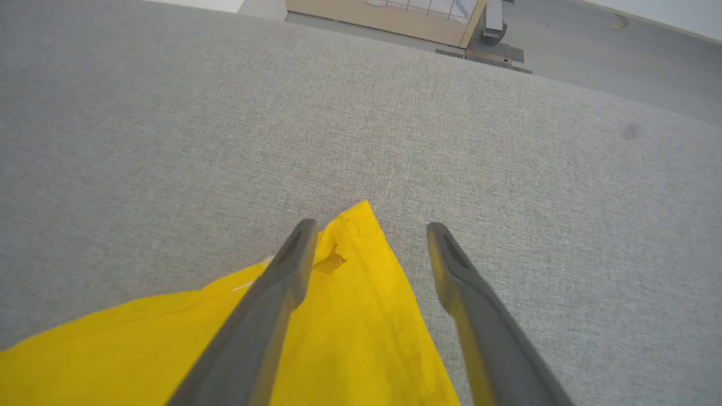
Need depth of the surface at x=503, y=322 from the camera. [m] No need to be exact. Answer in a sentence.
In camera coordinates, the surface at x=503, y=322 has a depth of 0.07 m.

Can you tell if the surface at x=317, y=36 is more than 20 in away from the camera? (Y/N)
N

